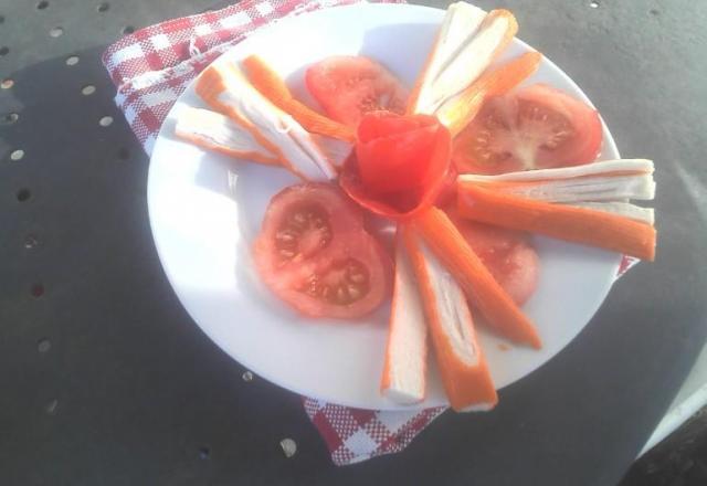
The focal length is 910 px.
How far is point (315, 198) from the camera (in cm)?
37.1
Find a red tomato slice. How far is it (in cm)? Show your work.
Pixel: (529, 133)
Edge pixels: (454, 145), (600, 122)
Size in pixels = √((600 - 454)² + (145 - 122)²) = 148 px
Physical size ≈ 6.3 cm
Distance = focal length · physical size / size in pixels = 910 · 6.3 / 148 = 38.7 cm
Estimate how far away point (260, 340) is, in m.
0.343
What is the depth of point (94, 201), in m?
0.412
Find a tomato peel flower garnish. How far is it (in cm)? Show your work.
Pixel: (398, 164)
Edge pixels: (358, 202), (439, 122)
Size in pixels = √((439 - 358)² + (202 - 122)²) = 114 px
Physical size ≈ 4.6 cm
Distance = focal length · physical size / size in pixels = 910 · 4.6 / 114 = 36.7 cm
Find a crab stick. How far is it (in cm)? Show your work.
Pixel: (559, 221)
Edge pixels: (457, 199), (654, 243)
Size in pixels = √((654 - 457)² + (243 - 199)²) = 202 px
Physical size ≈ 7.8 cm
Distance = focal length · physical size / size in pixels = 910 · 7.8 / 202 = 35.1 cm
